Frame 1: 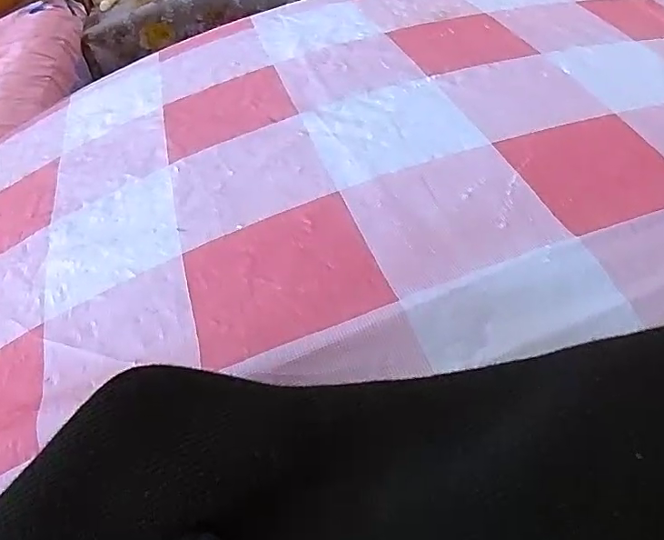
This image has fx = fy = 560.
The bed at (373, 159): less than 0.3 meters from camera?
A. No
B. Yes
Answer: B.
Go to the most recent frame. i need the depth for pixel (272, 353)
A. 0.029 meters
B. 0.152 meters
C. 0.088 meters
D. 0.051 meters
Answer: B.
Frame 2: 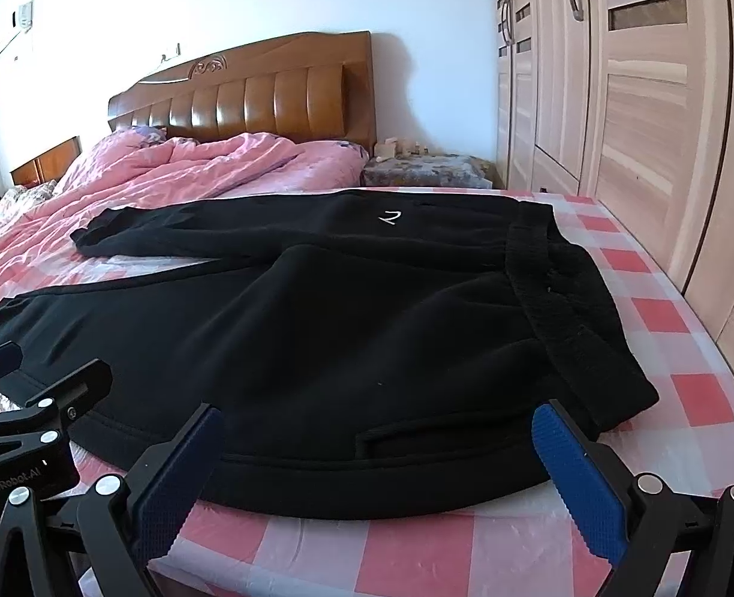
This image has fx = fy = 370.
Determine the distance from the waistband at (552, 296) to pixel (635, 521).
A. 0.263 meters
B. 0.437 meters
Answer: A.
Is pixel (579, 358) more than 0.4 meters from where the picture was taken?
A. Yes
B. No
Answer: B.
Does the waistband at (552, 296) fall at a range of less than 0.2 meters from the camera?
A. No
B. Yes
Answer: A.
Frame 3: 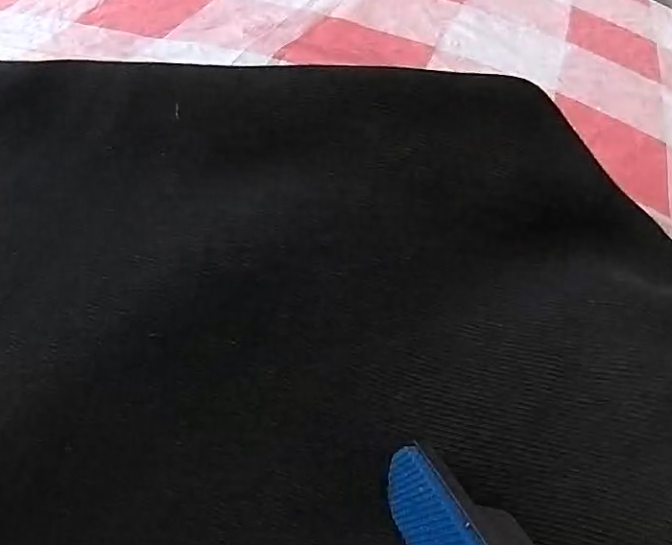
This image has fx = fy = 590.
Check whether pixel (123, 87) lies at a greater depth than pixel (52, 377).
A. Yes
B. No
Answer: A.
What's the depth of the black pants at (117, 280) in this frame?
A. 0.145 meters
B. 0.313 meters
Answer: A.
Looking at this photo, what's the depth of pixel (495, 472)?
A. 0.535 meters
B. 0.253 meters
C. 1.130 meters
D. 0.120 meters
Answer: D.
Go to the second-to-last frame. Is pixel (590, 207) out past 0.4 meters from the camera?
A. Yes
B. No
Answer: A.
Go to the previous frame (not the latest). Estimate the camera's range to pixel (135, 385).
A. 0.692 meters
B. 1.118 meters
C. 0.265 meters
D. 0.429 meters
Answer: C.
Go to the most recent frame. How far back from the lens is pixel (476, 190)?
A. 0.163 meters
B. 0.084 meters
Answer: A.
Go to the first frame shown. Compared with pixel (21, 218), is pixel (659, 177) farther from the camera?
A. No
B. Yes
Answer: A.
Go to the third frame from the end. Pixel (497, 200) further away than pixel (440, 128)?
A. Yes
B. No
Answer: B.
